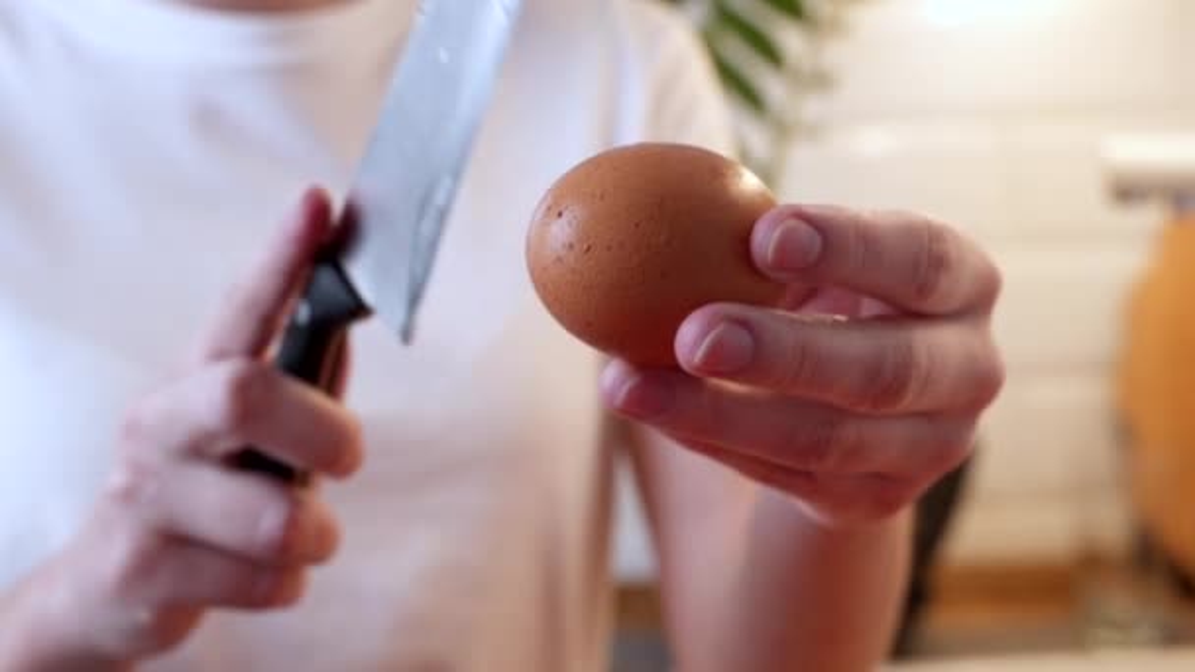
Jaw opening for the brown egg seen at (647, 246)? Round it. About 4 centimeters across.
From the camera's point of view, which is nearer: the brown egg seen at (647, 246) or the black knife handle seen at (311, 350)? It looks like the brown egg is nearer.
